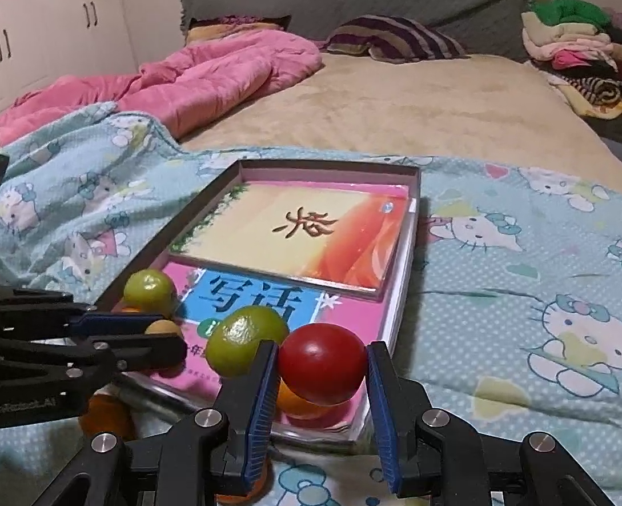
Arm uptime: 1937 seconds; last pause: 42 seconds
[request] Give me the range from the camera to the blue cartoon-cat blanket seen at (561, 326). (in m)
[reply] 0.200 m
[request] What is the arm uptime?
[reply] 1937 seconds
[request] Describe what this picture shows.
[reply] A black robot gripper holds a shiny red round object over a box with books and fruit on a bed with a light-blue cartoon-cat cover.
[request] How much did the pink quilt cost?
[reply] I can't tell its price from the photo.
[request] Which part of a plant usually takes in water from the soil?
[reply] The roots
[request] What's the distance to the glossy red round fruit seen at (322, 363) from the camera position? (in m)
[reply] 0.104 m
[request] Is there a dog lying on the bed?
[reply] No, there isn't.
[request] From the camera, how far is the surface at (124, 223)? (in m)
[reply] 0.363 m
